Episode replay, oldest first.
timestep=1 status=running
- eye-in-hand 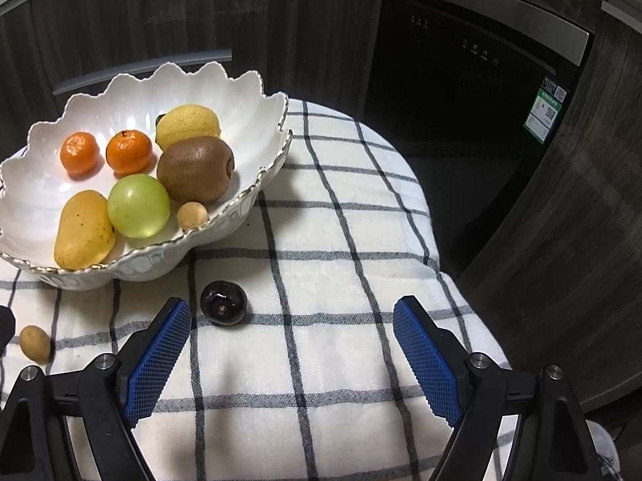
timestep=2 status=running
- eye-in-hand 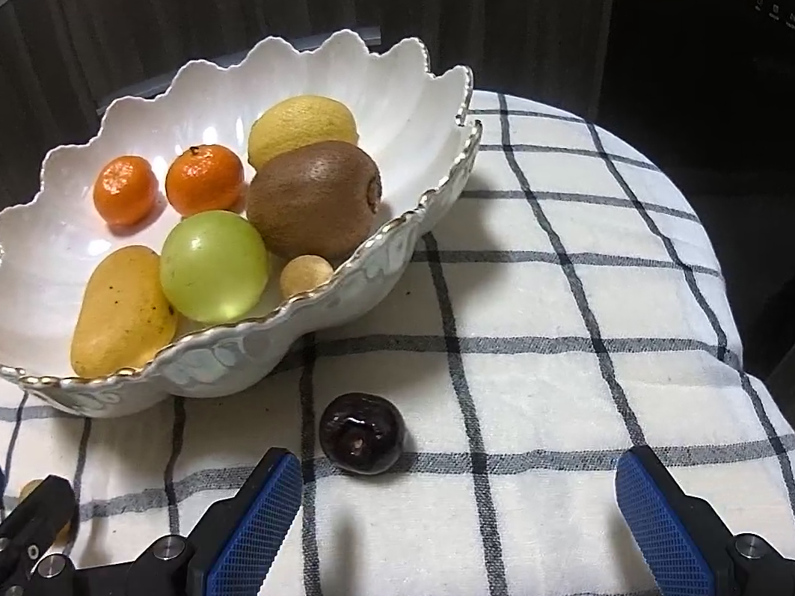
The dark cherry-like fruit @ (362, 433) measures 3cm across.
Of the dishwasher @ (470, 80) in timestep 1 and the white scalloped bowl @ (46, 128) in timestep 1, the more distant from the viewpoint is the dishwasher.
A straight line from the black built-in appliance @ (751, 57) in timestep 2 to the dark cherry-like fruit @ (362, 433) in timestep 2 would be 53cm long.
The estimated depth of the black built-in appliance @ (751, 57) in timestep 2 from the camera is 37cm.
